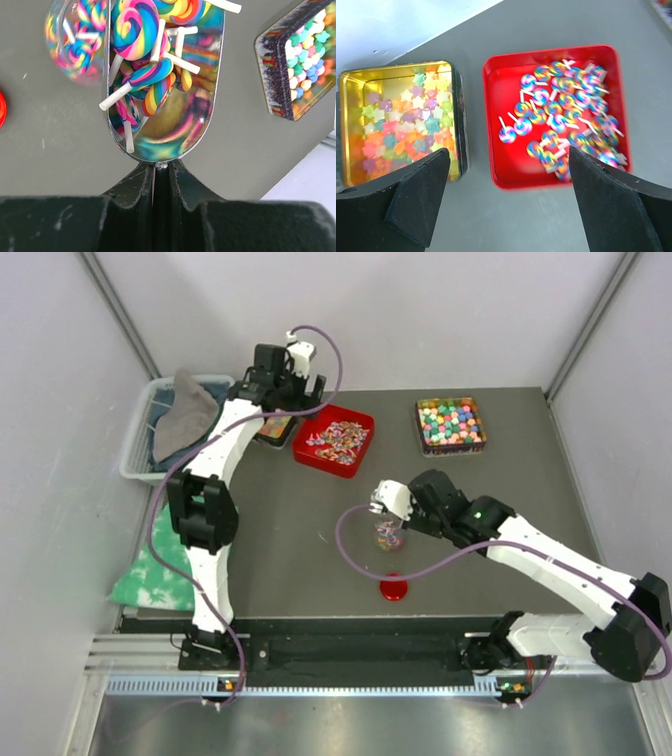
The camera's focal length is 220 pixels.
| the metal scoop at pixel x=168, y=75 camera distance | 121 millimetres |
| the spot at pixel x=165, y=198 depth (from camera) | 101 millimetres |
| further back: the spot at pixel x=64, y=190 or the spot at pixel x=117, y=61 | the spot at pixel x=64, y=190 |
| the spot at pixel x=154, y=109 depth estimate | 120 millimetres |
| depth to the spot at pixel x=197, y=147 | 373 millimetres |
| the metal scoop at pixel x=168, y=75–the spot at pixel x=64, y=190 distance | 237 millimetres |
